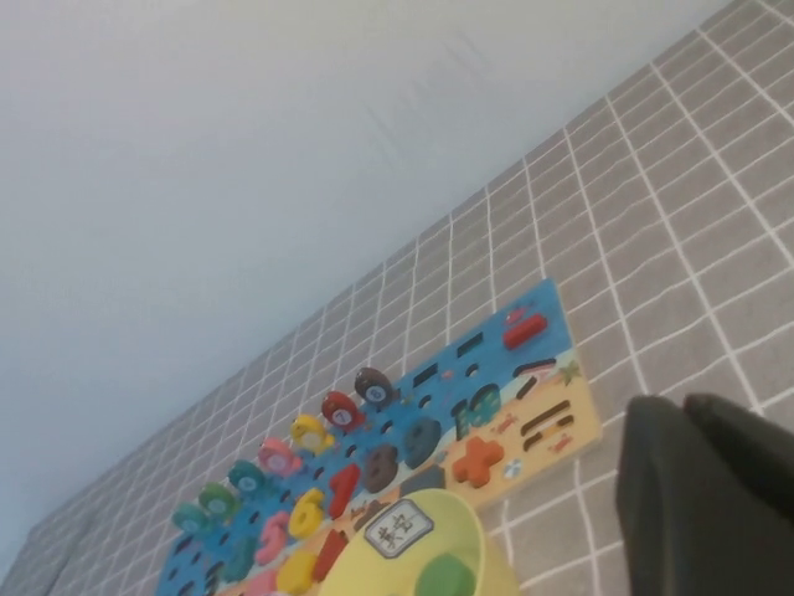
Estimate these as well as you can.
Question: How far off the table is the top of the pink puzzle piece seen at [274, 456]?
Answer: roughly 3.6 centimetres

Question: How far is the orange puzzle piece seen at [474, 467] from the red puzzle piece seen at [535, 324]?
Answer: roughly 11.1 centimetres

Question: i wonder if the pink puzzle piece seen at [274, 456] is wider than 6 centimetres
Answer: nope

